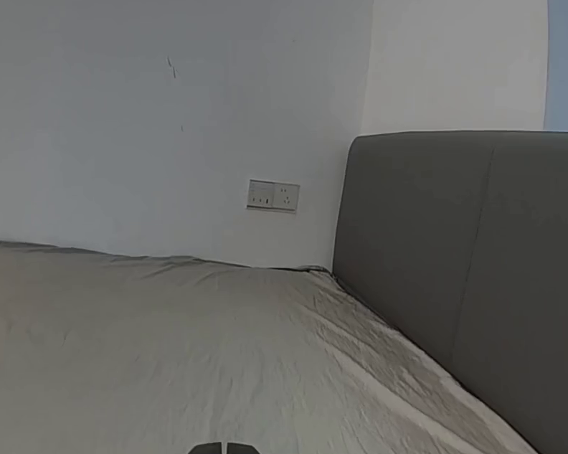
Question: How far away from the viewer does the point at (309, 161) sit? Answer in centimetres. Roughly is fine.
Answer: 143 centimetres

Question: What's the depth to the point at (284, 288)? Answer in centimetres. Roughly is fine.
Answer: 122 centimetres

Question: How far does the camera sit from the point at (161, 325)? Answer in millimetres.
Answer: 820 millimetres

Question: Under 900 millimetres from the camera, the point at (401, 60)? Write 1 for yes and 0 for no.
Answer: 0

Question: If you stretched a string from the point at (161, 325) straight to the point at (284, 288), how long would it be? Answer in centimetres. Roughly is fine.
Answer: 48 centimetres

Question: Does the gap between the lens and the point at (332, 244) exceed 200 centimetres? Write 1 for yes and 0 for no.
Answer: 0

